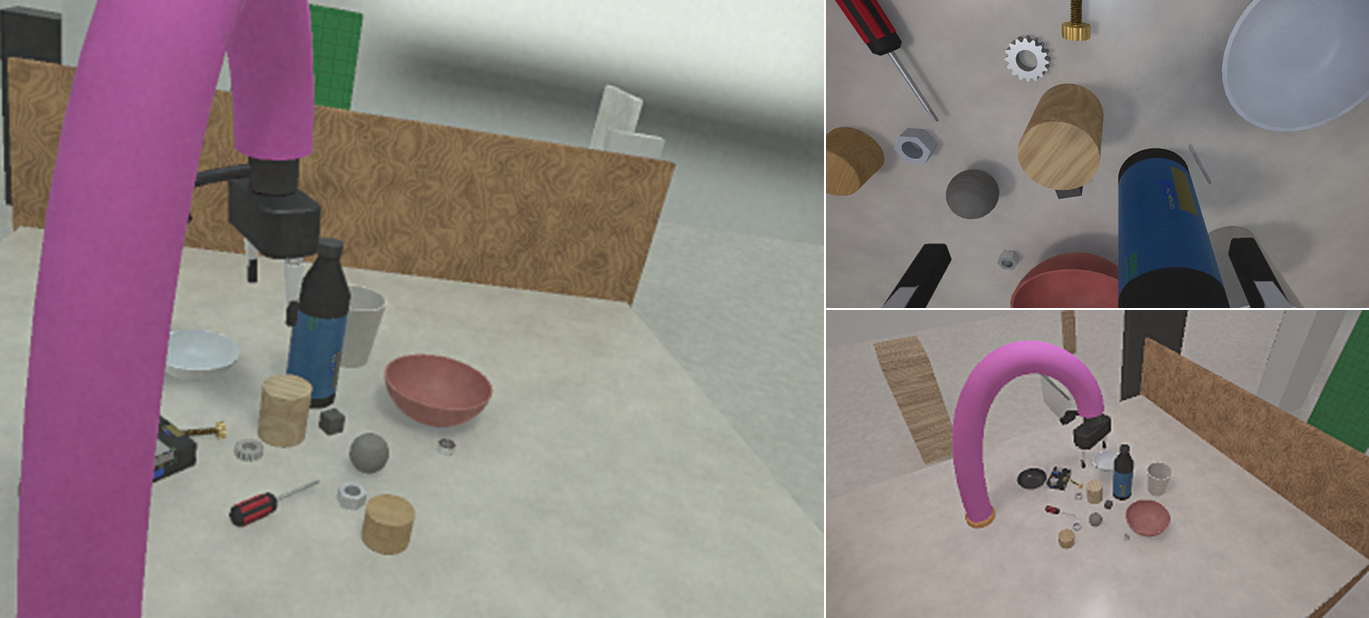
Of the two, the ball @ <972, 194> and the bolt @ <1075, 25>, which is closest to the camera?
The bolt.
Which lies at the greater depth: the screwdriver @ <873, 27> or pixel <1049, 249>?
Pixel <1049, 249>.
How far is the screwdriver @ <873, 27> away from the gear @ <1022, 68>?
94 millimetres.
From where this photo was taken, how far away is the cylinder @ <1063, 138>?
206 millimetres.
